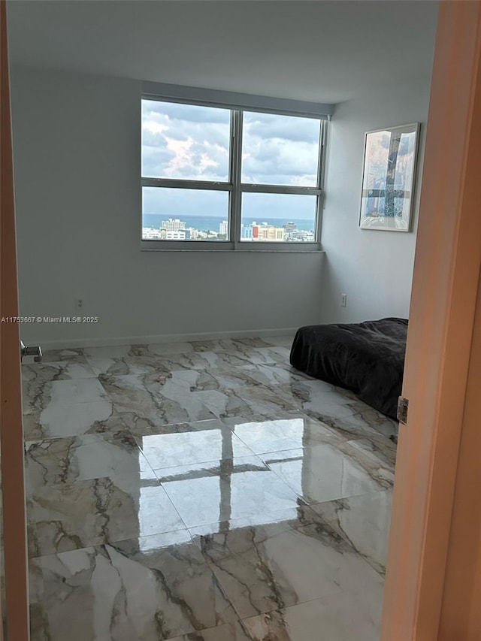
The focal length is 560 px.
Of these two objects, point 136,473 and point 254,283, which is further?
point 254,283

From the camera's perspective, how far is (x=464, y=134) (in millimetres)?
1010

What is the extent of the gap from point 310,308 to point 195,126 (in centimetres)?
215

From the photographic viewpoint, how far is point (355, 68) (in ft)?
13.6

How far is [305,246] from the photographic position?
229 inches

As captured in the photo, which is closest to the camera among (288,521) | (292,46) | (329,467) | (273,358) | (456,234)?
(456,234)

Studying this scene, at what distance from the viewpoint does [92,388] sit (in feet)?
12.8

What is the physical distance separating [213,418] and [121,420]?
21.8 inches

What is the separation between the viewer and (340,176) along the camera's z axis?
5.46 m

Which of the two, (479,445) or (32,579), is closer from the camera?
(479,445)

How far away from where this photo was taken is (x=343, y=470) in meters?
2.80

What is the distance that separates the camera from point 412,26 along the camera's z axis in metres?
3.22

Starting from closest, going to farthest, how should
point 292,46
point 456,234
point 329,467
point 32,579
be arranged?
point 456,234, point 32,579, point 329,467, point 292,46

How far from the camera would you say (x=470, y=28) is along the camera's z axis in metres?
0.98

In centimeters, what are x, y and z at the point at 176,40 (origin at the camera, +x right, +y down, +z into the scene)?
(-41, -182, 362)

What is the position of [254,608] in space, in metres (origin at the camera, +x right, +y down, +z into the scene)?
(0.05, 0.93, 1.81)

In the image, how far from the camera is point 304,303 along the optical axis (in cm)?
583

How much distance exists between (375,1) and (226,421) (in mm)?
2452

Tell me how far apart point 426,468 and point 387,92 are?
14.1ft

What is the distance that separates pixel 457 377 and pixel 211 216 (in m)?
4.50

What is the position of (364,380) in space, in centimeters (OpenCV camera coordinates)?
(84, 41, 377)

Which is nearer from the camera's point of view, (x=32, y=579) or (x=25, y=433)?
(x=32, y=579)

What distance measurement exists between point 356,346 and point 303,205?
2.31m
